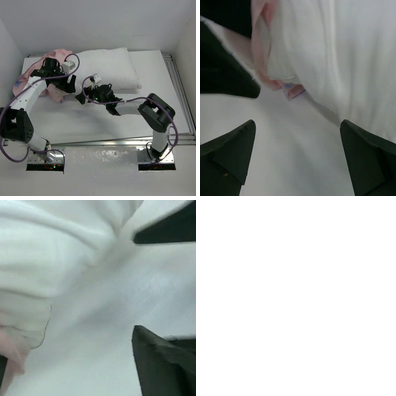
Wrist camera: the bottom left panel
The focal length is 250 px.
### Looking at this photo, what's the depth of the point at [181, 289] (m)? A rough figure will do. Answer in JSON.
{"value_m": 0.34}

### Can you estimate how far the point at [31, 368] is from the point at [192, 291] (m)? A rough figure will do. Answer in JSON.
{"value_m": 0.24}

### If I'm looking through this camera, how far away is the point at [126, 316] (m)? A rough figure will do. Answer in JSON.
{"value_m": 0.33}

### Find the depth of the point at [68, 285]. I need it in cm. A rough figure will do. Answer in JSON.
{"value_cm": 30}

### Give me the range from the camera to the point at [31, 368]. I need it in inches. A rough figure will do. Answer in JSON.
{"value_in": 12}

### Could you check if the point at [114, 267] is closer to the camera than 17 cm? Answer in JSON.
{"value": false}

